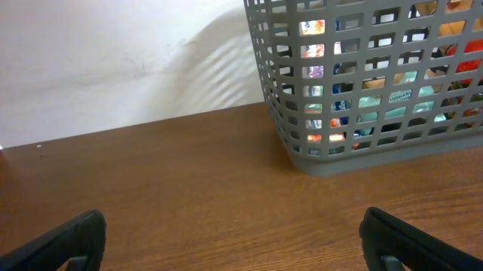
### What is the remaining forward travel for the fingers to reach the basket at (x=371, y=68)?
7.9 inches

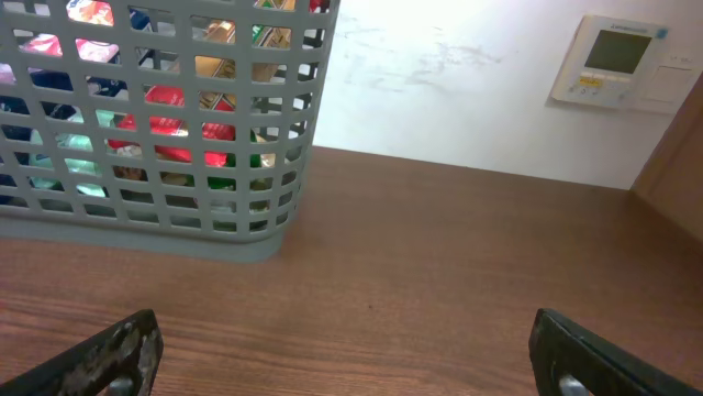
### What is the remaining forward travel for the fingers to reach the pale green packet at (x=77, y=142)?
7.4 inches

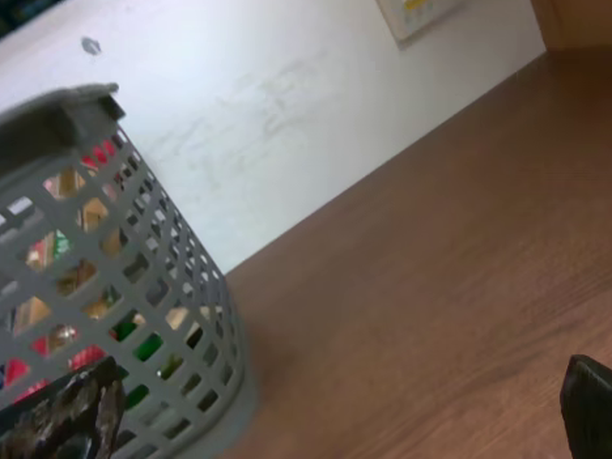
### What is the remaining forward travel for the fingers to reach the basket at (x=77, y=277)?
5.9 inches

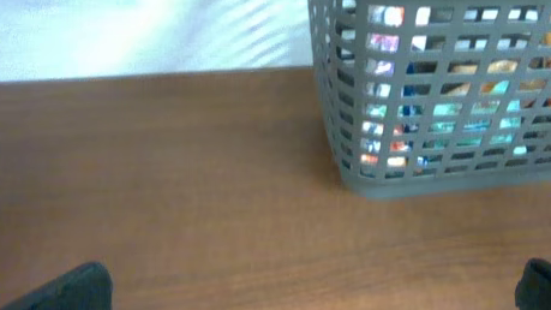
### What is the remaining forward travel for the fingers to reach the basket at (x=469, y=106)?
10.3 inches

